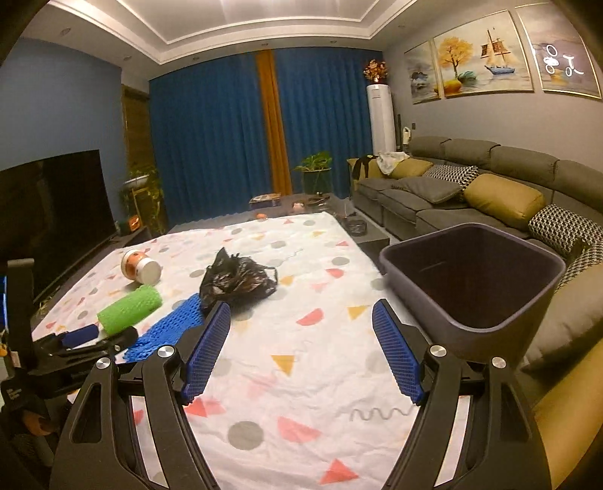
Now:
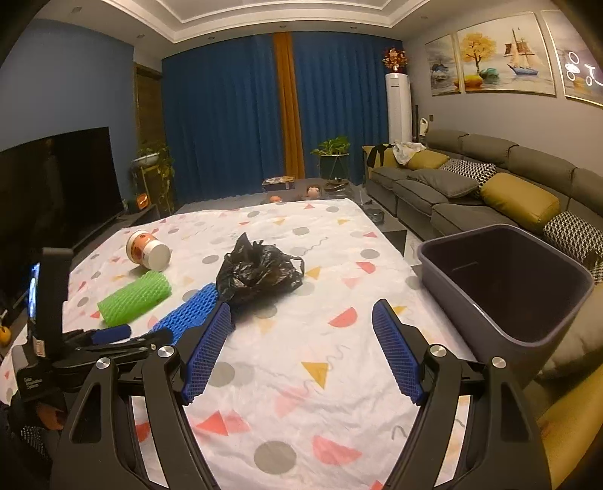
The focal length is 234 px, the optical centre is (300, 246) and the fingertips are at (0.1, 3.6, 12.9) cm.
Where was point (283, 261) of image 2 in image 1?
[257, 270]
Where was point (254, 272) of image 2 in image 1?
[232, 281]
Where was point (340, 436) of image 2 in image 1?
[302, 417]
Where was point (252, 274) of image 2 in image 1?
[229, 282]
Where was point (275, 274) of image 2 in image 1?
[250, 282]
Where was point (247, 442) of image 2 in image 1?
[222, 422]
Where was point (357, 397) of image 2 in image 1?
[318, 384]
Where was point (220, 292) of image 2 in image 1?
[202, 299]
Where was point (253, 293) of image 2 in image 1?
[231, 298]
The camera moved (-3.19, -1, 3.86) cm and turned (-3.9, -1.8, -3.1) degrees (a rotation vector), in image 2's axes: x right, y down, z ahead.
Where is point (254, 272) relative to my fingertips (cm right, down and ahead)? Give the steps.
Match in image 1: (232, 281)
Lens distortion: too large to triangulate
Estimated depth ≈ 27.4 cm
Right of the camera = (x − centre x) × depth / focal length = (254 − 300) × 27.4 / 234 = -5.4 cm
Down from the camera = (y − centre y) × depth / focal length = (272 − 246) × 27.4 / 234 = 3.0 cm
From the fingertips = (right, down, depth) − fingertips = (-5.4, 3.0, 27.4) − (0.1, 3.6, 12.9) = (-5.5, -0.6, 14.5) cm
If I closed now, would that point be between the fingertips? no
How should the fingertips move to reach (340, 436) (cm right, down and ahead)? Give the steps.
Match in image 1: (302, 417)
Lens distortion: too large to triangulate
Estimated depth ≈ 13.4 cm
Right of the camera ≈ 3.1 cm
Down from the camera ≈ 14.7 cm
From the fingertips = (right, down, depth) − fingertips = (3.1, 14.7, 13.4) − (0.1, 3.6, 12.9) = (3.0, 11.1, 0.5) cm
If I closed now, would that point be between the fingertips? no
